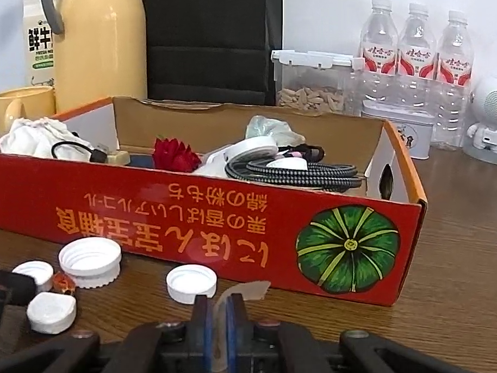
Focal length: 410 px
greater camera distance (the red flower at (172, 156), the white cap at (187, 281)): the red flower
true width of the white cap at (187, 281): 3.0 centimeters
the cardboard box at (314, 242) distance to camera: 22.7 centimeters
